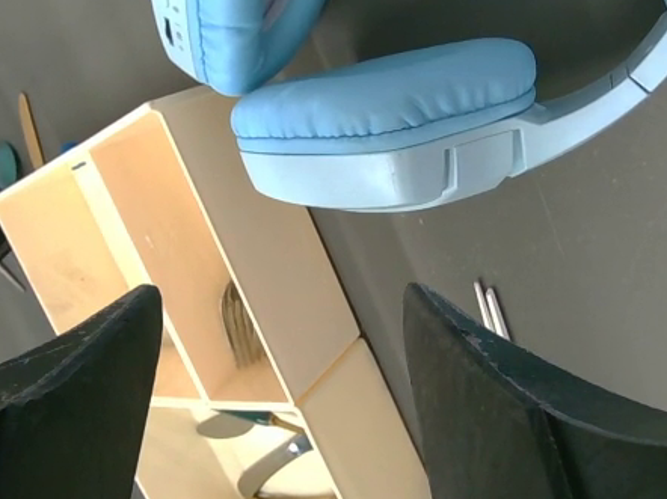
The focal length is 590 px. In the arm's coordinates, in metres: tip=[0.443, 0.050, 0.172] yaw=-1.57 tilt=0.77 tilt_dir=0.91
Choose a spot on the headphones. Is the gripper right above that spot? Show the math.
Headphones: at (387, 127)
Going straight down, the gripper lands at: (398, 212)
Error right in the picture ≈ -0.004 m
Error up in the picture ≈ 0.029 m
Picture right, in the arm's axes = (cos(yaw), sin(yaw)) = (cos(-1.57), sin(-1.57)) = (0.001, -1.000)
Picture up, in the arm's axes = (-sin(yaw), cos(yaw)) = (1.000, 0.001)
Move = error right × picture right + error up × picture up = -0.004 × (0.001, -1.000) + 0.029 × (1.000, 0.001) = (0.029, 0.004) m
New position = tip + move = (0.443, 0.050) + (0.029, 0.004) = (0.472, 0.054) m
Distance to move = √(0.029² + 0.004²) = 0.029 m
Lined up (within 0.02 m)? 0.029 ≥ 0.02, so no
